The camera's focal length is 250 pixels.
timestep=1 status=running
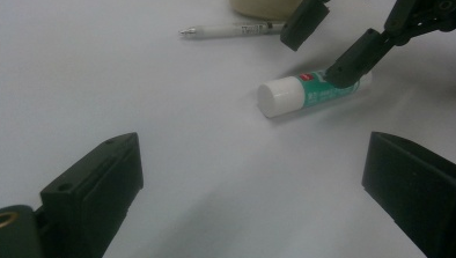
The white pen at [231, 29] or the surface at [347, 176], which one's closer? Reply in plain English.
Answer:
It's the surface at [347, 176].
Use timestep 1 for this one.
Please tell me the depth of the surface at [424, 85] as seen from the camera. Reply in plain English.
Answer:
Around 24.2cm.
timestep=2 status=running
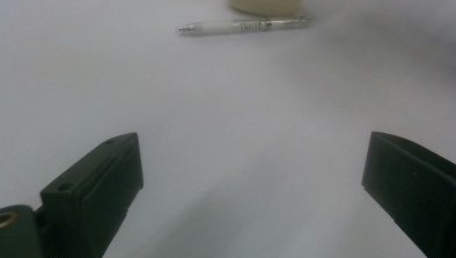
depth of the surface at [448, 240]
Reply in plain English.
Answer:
Maybe 6.0cm.
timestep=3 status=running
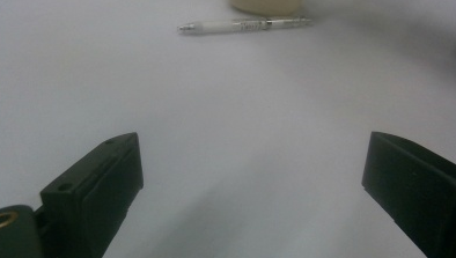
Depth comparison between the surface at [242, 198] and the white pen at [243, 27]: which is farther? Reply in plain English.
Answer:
The white pen at [243, 27] is farther.
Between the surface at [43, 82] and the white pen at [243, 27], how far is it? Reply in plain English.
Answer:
I'd say 18.1cm.
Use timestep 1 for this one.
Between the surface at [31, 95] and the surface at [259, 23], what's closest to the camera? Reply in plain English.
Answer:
The surface at [31, 95] is nearer the lens.
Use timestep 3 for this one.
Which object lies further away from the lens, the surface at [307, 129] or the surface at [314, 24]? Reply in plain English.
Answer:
The surface at [314, 24], I'd say.
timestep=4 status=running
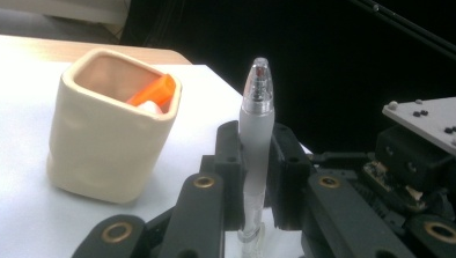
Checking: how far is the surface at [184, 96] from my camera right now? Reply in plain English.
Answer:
About 44.8cm.
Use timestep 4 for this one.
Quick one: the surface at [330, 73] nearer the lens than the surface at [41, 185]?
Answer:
no
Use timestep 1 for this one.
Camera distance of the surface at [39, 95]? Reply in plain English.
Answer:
Looks like 18.2cm.
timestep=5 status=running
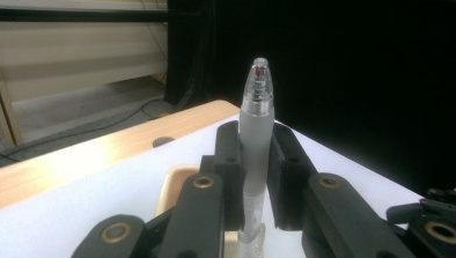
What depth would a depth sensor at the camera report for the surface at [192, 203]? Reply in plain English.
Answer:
That's 6.3cm.
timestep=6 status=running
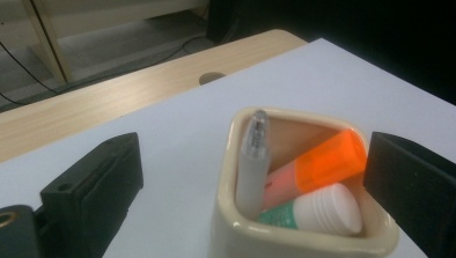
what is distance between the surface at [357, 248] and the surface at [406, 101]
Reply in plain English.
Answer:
I get 35.5cm.
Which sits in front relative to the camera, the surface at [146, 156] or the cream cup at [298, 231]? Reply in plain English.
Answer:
The cream cup at [298, 231] is closest.
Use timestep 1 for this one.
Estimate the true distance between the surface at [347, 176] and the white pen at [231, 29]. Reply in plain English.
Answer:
The distance is about 17.4cm.
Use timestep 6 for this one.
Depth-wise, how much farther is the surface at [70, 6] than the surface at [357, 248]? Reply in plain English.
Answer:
The gap is 103.9cm.
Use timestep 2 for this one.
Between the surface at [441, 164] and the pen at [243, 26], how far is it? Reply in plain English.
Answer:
Just about 22.1cm.
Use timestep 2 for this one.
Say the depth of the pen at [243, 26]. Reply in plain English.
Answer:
About 25.2cm.
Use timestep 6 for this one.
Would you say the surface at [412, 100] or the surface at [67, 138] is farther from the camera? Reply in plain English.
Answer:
The surface at [412, 100], I'd say.
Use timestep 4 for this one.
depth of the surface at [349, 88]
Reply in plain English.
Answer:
About 96.6cm.
